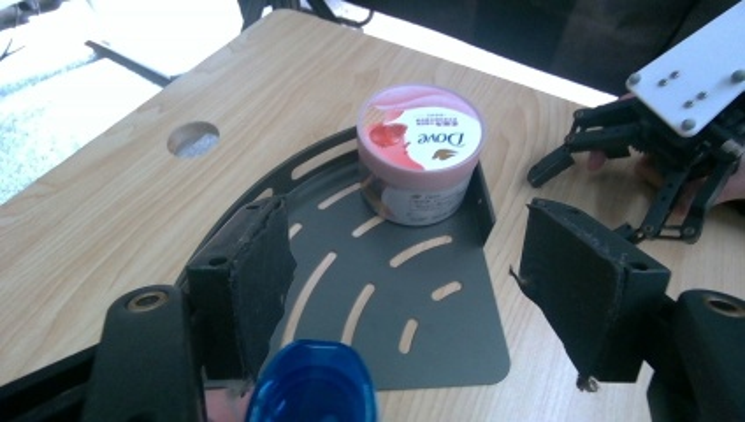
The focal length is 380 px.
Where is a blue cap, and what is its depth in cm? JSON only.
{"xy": [313, 387], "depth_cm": 9.9}
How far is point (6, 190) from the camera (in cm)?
109.3
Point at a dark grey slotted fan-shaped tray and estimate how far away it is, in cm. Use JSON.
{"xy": [406, 308], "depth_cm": 27.8}
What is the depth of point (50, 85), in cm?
137.9
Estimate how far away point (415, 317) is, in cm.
27.4
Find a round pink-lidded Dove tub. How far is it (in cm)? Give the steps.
Pixel: (420, 130)
Edge pixels: (419, 85), (419, 224)
Size in the image = 224 - 85 = 139 px
True size ≈ 11.2 cm
Depth = focal length * true size / size in the image = 380 * 11.2 / 139 = 30.6 cm
